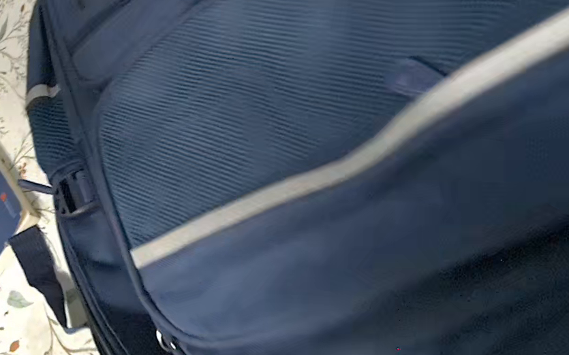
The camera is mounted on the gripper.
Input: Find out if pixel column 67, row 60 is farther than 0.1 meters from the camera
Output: Yes
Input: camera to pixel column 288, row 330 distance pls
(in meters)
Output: 0.19 meters, roughly.
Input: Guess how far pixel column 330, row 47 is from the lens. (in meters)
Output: Somewhere near 0.22 meters.
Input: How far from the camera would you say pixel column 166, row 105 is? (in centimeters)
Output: Somewhere near 24 centimeters.
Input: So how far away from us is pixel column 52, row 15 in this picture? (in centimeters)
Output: Estimated at 32 centimeters.
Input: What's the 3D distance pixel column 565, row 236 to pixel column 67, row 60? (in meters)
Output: That's roughly 0.29 meters.
